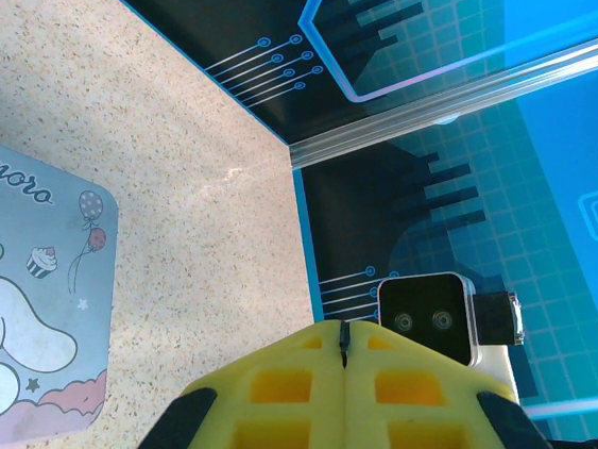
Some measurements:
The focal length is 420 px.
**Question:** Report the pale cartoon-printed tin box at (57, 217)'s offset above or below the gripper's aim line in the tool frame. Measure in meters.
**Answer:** Move the gripper 0.034 m down.

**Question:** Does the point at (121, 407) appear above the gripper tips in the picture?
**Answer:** No.

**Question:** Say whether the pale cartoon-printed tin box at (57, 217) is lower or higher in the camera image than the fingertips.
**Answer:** The pale cartoon-printed tin box at (57, 217) is higher in the camera image.

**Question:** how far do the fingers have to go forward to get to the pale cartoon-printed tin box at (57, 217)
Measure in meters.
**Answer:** Looks like 0.112 m.

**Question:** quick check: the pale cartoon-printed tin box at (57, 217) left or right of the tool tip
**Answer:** The pale cartoon-printed tin box at (57, 217)? left.

